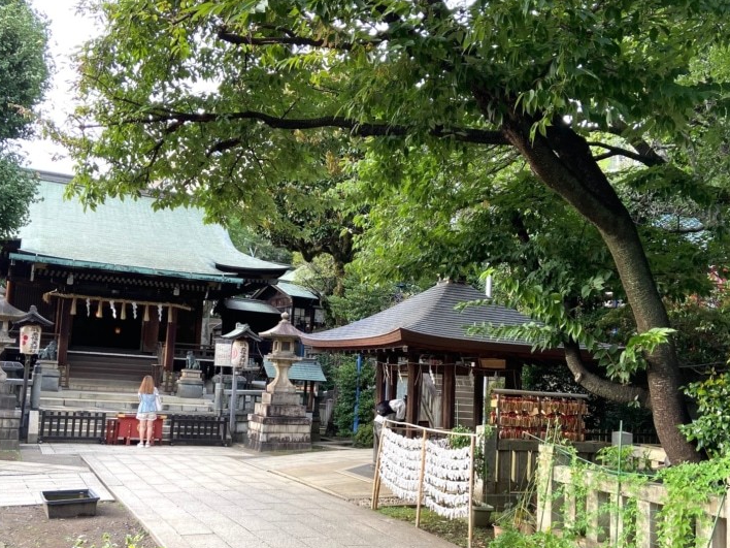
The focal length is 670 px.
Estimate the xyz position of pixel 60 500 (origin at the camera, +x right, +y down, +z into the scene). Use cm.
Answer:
(-356, 264, 764)

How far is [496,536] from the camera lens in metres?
6.83

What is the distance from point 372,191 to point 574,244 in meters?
2.63

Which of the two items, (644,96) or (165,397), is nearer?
(644,96)

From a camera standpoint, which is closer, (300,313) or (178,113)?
(178,113)

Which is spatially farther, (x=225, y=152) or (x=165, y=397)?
(x=165, y=397)

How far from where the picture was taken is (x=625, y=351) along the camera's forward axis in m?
5.99

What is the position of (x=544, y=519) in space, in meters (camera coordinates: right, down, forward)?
(1.76, 2.40, 6.43)

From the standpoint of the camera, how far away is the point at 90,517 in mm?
7692

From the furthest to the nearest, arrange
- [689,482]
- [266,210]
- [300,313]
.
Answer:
[300,313] > [266,210] > [689,482]

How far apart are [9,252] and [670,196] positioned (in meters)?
20.6

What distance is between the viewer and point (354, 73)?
21.6 ft

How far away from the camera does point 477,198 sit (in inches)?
337

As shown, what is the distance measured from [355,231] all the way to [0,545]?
797 inches

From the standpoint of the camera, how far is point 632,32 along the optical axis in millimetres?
5895

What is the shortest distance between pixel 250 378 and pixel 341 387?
4.18 m

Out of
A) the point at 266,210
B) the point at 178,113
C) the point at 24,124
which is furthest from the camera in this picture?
the point at 24,124

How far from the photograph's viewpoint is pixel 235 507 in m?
8.45

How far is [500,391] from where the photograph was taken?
9267 millimetres

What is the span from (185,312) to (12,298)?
5890 millimetres

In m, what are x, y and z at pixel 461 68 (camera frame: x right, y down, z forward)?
(0.78, -1.66, 5.61)

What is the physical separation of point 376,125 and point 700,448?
4.41 meters

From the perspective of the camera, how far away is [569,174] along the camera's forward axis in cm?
613
